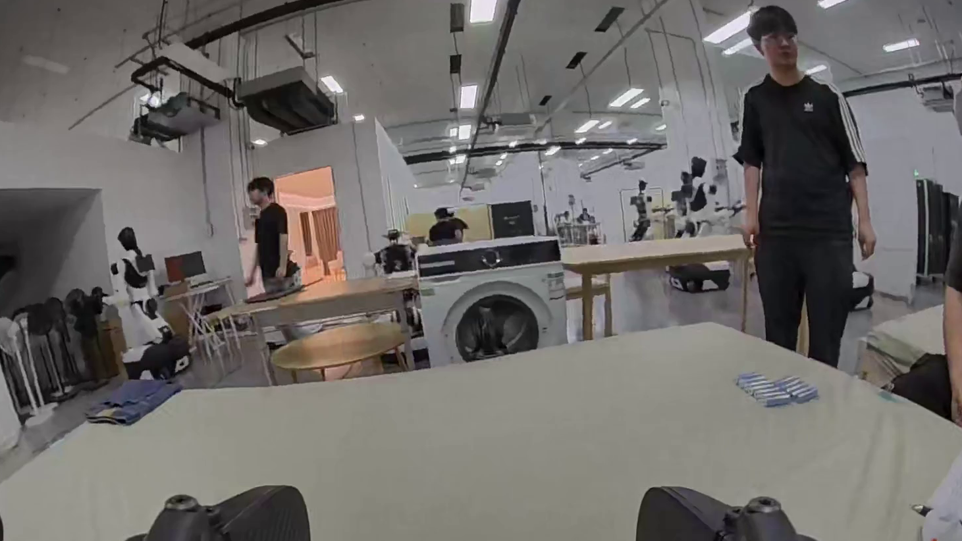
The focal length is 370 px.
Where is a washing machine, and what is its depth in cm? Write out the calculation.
Location: (494, 299)
Edges: (421, 307), (564, 291)
Apparent size = √((564 − 421)² + (307 − 291)²) = 144 px
Real size ≈ 58.0 cm
Depth = focal length × real size / apparent size = 370 × 58.0 / 144 = 149.0 cm
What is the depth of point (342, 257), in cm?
616.5
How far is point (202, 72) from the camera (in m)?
3.012
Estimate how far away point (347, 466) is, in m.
0.562
